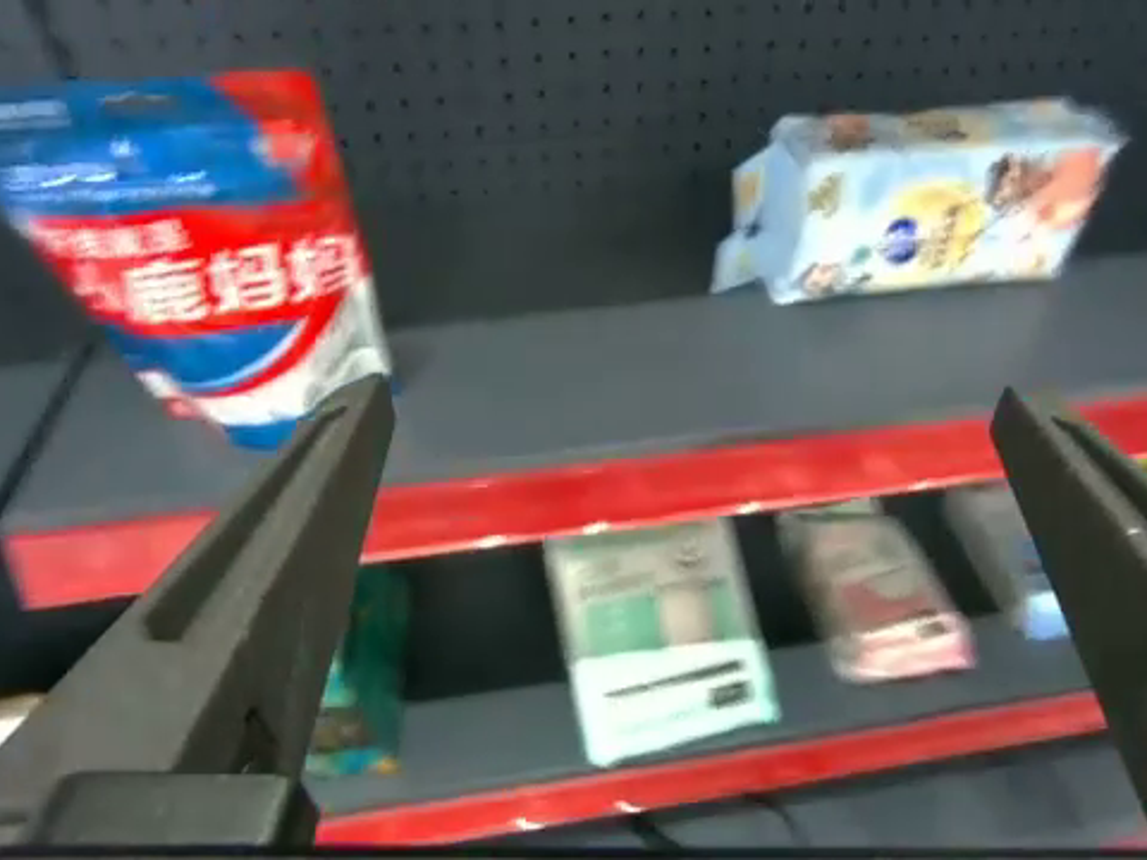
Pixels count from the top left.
Roughly how far is the red-and-blue pouch from the tissue pack in the actual scene, in centimetres?
40.1
Looking at the picture, what's the actual width of the tissue pack, in centimetres?
10.9
What distance separates the tissue pack from the camera, in centimetres?
47.9
How long is the tissue pack from one end to the other, in centimetres?
23.7
